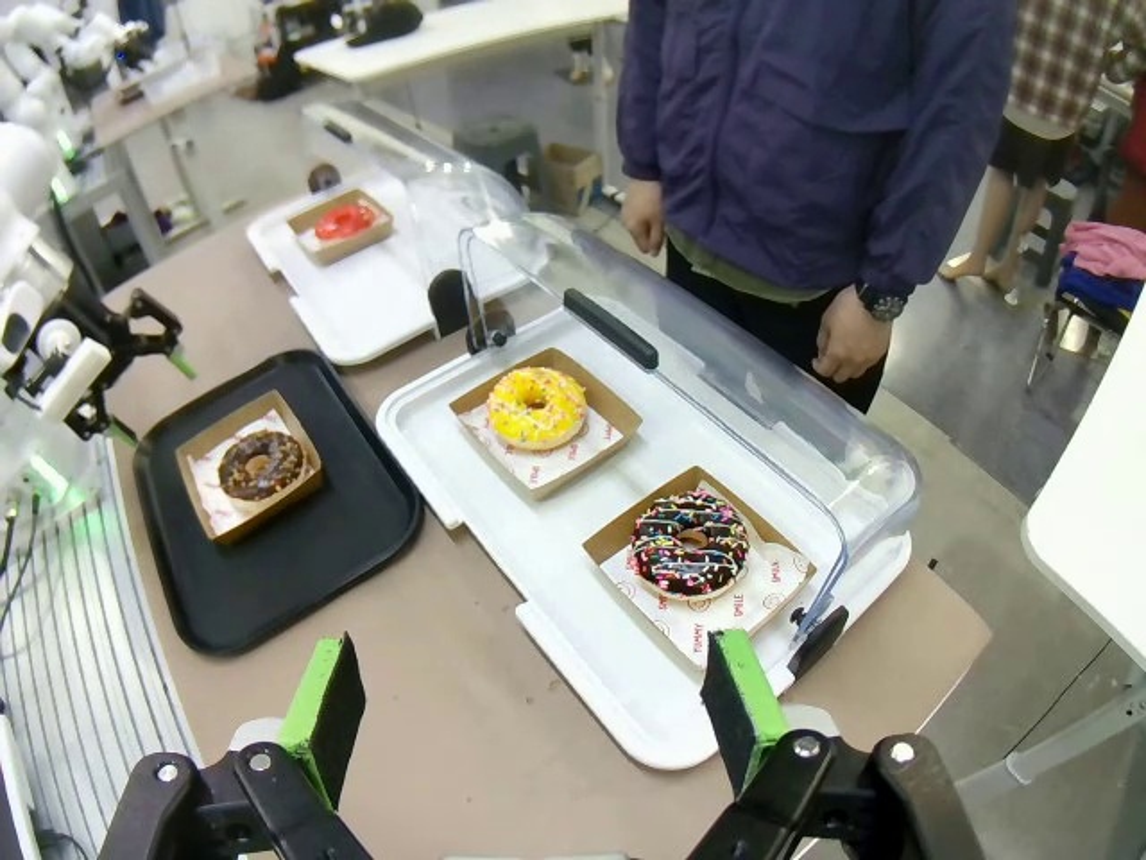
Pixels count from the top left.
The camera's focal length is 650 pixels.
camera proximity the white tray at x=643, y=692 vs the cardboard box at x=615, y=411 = white tray
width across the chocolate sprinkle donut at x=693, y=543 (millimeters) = 90
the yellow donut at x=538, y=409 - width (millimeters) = 92
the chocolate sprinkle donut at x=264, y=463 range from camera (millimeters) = 586
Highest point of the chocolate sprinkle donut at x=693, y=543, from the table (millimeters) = 44
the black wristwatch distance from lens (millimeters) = 606
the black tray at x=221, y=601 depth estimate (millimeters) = 523
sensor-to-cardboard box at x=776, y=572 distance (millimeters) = 492
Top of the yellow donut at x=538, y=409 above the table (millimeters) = 38
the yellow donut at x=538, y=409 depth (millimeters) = 619
